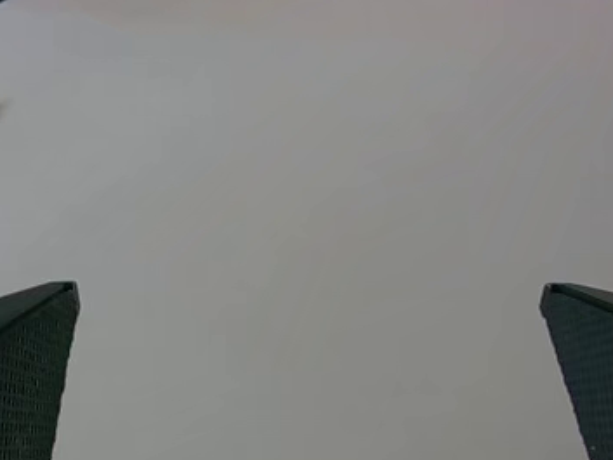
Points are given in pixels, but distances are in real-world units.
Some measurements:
Pixel x=14, y=375 and pixel x=318, y=138 are 258 millimeters apart.
Of the two, pixel x=19, y=420 and pixel x=337, y=259, the one nearest the camera is pixel x=19, y=420.
Pixel x=318, y=138 and pixel x=14, y=375 differ in depth, and the closer of them is pixel x=14, y=375.
Looking through the camera, pixel x=261, y=98 is about 374 millimeters away.
The camera sees pixel x=26, y=353 at a depth of 79 millimeters.
The vector from pixel x=261, y=98 to pixel x=337, y=259 has a length of 155 millimeters.
In this image, the depth of pixel x=212, y=205 is roughly 298 millimeters.
